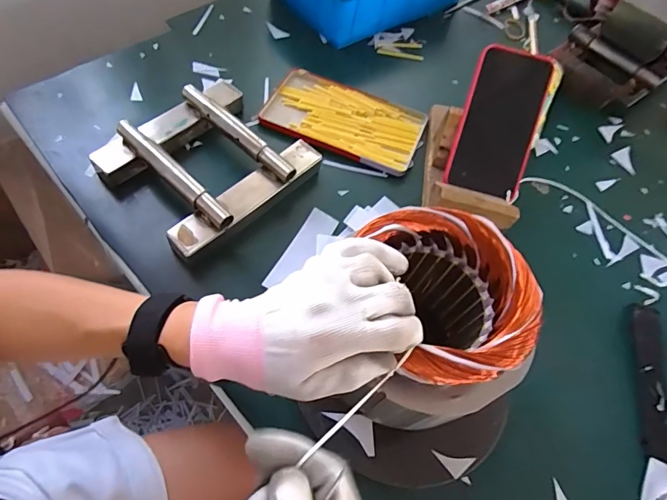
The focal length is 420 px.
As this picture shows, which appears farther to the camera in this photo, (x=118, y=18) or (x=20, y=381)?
(x=118, y=18)

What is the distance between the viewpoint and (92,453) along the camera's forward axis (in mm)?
457

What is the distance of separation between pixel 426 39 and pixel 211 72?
0.353 m

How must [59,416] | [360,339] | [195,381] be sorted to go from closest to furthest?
[360,339] → [59,416] → [195,381]

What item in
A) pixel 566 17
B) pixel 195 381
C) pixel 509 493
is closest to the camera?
pixel 509 493

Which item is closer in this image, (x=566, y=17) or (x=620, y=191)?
(x=620, y=191)

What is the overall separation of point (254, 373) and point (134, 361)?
8.3 centimetres

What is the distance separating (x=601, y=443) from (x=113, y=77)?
66.9cm

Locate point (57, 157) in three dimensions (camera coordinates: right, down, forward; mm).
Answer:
(-320, -108, 453)

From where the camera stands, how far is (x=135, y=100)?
0.515 metres

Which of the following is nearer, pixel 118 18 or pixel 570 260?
pixel 570 260

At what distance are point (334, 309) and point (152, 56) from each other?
1.652 feet

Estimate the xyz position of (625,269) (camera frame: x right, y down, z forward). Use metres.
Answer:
(0.317, 0.021, 0.496)

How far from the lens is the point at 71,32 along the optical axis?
1082 millimetres

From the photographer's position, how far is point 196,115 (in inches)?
18.98

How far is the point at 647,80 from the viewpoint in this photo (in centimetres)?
61.5

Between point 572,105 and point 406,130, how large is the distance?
248 millimetres

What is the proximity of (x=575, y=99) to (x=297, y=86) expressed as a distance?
1.277 ft

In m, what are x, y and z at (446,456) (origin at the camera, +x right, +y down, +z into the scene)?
(0.091, 0.169, 0.354)

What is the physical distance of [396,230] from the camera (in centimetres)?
30.4

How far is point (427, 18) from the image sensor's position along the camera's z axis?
2.283 feet

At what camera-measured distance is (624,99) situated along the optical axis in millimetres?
628

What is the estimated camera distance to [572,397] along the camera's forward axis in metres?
0.413
